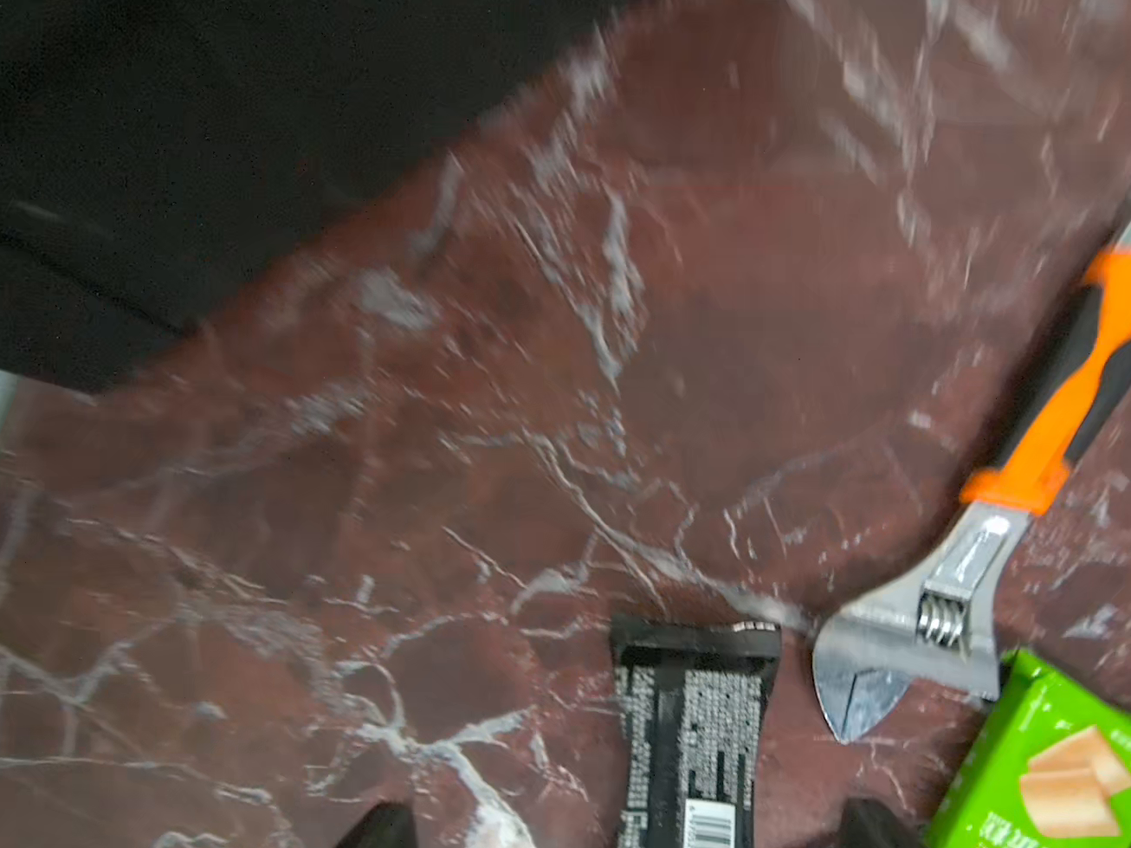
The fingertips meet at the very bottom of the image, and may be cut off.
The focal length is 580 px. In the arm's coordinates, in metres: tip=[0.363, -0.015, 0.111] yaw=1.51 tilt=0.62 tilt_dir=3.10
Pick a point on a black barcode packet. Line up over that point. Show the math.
Black barcode packet: pixel (680, 789)
Going straight down, the gripper lands at: (630, 713)
Gap right in the image ≈ 0.015 m
Gap up in the image ≈ -0.020 m
Image right, in the arm's axes = (cos(yaw), sin(yaw)) = (cos(1.51), sin(1.51)) = (0.061, 0.998)
Image up, in the arm's axes = (-sin(yaw), cos(yaw)) = (-0.998, 0.061)
Move = gap right * image right + gap up * image up = 0.015 * (0.061, 0.998) + (-0.020) * (-0.998, 0.061) = (0.021, 0.014) m
Goal = tip + move = (0.363, -0.015) + (0.021, 0.014) = (0.384, -0.001) m
Distance to move = sqrt(0.021^2 + 0.014^2) = 0.025 m
Lined up to begin with (within 0.02 m)? 0.025 >= 0.02, so no
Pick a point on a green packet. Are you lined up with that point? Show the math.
Green packet: pixel (1048, 815)
Going straight down, the gripper lands at: (630, 713)
Gap right in the image ≈ 0.123 m
Gap up in the image ≈ -0.027 m
Image right, in the arm's axes = (cos(yaw), sin(yaw)) = (cos(1.51), sin(1.51)) = (0.061, 0.998)
Image up, in the arm's axes = (-sin(yaw), cos(yaw)) = (-0.998, 0.061)
Move = gap right * image right + gap up * image up = 0.123 * (0.061, 0.998) + (-0.027) * (-0.998, 0.061) = (0.034, 0.121) m
Goal = tip + move = (0.363, -0.015) + (0.034, 0.121) = (0.397, 0.106) m
Distance to move = sqrt(0.034^2 + 0.121^2) = 0.126 m
Lined up (within 0.02 m)? 0.126 >= 0.02, so no
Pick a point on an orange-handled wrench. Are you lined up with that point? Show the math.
Orange-handled wrench: pixel (1056, 430)
Going straight down, the gripper lands at: (630, 713)
Gap right in the image ≈ 0.135 m
Gap up in the image ≈ 0.081 m
Image right, in the arm's axes = (cos(yaw), sin(yaw)) = (cos(1.51), sin(1.51)) = (0.061, 0.998)
Image up, in the arm's axes = (-sin(yaw), cos(yaw)) = (-0.998, 0.061)
Move = gap right * image right + gap up * image up = 0.135 * (0.061, 0.998) + 0.081 * (-0.998, 0.061) = (-0.073, 0.140) m
Goal = tip + move = (0.363, -0.015) + (-0.073, 0.140) = (0.290, 0.125) m
Distance to move = sqrt((-0.073)^2 + 0.140^2) = 0.158 m
Lined up (within 0.02 m)? 0.158 >= 0.02, so no
